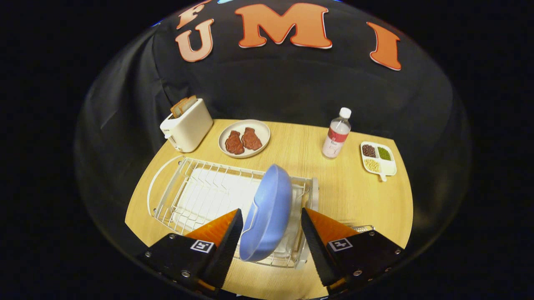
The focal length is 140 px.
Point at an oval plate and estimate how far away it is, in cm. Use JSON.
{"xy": [262, 130], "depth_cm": 50.4}
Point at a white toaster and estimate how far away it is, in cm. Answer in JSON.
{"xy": [184, 129], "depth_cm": 39.1}
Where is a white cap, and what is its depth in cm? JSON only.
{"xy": [345, 111], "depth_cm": 28.6}
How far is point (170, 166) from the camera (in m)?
0.425
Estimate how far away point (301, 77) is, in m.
0.416
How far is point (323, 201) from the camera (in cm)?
32.6
